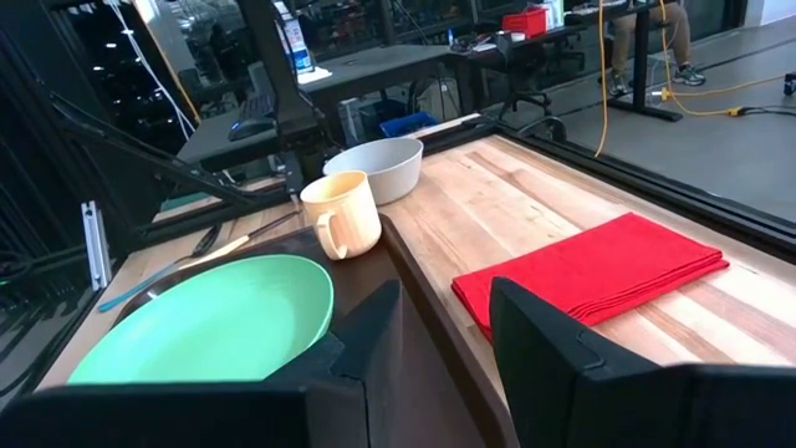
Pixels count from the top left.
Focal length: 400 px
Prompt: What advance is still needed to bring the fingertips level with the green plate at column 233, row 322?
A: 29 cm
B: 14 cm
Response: A

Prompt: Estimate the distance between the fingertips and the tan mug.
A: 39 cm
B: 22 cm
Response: A

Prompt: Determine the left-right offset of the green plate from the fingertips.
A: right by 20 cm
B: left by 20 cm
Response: B

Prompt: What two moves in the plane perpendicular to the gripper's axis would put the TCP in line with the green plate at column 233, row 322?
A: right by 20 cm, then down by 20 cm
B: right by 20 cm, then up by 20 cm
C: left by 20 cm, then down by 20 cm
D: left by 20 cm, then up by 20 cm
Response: C

